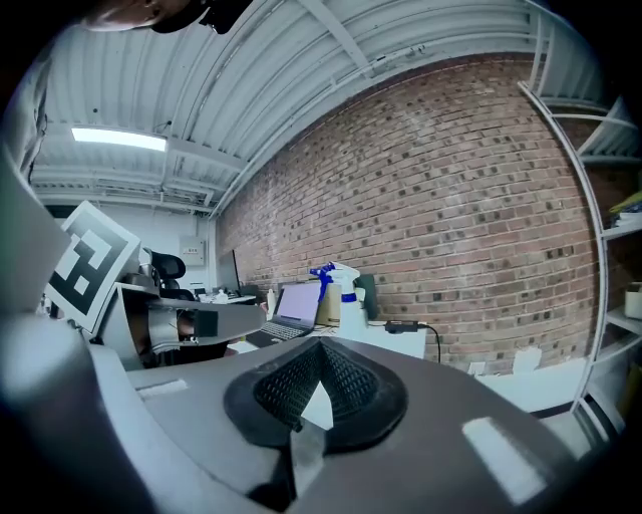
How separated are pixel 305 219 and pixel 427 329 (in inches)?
43.31

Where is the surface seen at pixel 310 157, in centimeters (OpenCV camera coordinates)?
(-10.0, -86.2, 117.0)

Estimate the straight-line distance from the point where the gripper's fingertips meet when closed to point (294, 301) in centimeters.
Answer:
77.6

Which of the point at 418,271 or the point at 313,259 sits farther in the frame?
the point at 313,259

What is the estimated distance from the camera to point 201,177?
1851mm

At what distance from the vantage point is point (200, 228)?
96.06 inches

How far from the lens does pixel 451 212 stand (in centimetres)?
60.5

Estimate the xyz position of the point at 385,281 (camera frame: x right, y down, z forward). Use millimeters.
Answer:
(357, 139, 809)

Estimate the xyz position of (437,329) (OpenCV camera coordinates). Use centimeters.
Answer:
(59.3, 37.4, 62.2)

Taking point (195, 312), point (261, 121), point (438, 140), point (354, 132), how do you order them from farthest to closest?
point (261, 121) → point (354, 132) → point (438, 140) → point (195, 312)

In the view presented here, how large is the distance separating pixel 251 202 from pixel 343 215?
1341 mm

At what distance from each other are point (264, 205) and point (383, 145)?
1.279 meters

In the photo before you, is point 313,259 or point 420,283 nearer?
point 420,283

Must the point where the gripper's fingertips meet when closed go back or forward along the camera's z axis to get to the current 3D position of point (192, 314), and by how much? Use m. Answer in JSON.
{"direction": "back", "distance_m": 0.022}

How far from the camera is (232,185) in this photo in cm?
178.3

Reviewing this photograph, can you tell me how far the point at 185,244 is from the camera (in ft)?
7.055

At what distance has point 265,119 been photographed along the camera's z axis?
1.293 meters

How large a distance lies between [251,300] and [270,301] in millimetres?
459

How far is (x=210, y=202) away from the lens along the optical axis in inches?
94.72

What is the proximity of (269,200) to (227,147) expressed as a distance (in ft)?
3.401

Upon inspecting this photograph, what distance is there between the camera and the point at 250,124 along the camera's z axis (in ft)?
4.276

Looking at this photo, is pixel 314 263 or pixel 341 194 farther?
pixel 314 263

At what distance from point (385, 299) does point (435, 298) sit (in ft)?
0.877

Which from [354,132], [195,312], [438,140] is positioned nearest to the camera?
[195,312]

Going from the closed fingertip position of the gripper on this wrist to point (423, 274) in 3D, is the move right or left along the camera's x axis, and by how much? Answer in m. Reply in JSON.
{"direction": "right", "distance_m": 0.527}

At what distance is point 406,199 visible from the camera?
0.742 metres

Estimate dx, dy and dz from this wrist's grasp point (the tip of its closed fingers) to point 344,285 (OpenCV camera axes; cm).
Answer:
(5.2, 0.5, 19.4)
